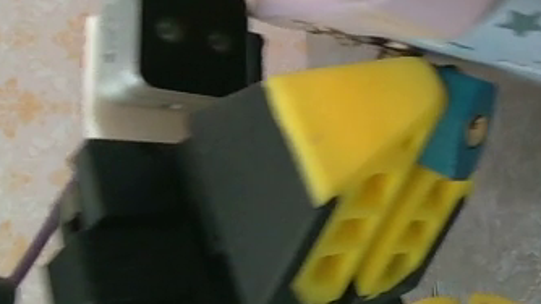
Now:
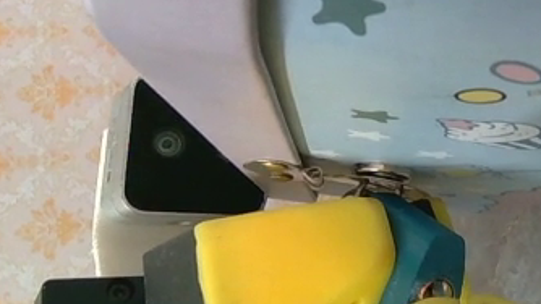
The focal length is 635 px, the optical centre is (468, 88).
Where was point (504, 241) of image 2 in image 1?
hidden
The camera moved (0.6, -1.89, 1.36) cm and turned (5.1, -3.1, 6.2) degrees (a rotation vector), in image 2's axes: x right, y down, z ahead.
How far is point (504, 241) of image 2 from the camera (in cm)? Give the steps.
In image 1: hidden, so can't triangulate
Estimated depth ~ 28.7 cm
